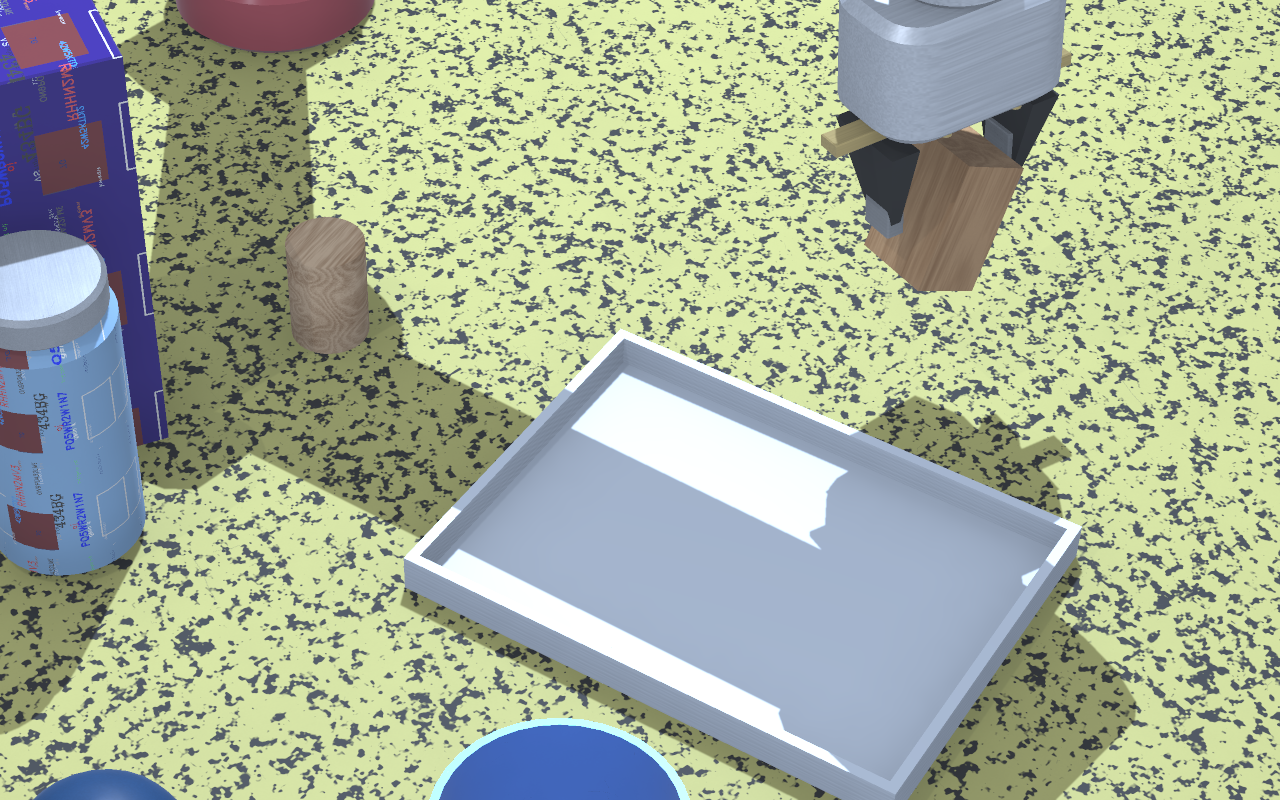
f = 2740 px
Question: Please report the distance between the lens and the cylinder seen at (327, 285). Give it in cm.
Answer: 116.3 cm

Question: Of the two, the spot at pixel (1065, 157) and the block seen at (950, 213), which one is farther back?
Answer: The spot at pixel (1065, 157)

Question: What's the depth of the jar seen at (64, 410) in this frame (cm)?
Answer: 102.3 cm

Question: depth from camera for the tray seen at (748, 568)
Give it in cm.
Answer: 109.9 cm

Question: Quick one: depth of the spot at pixel (769, 646) (cm)?
Answer: 106.9 cm

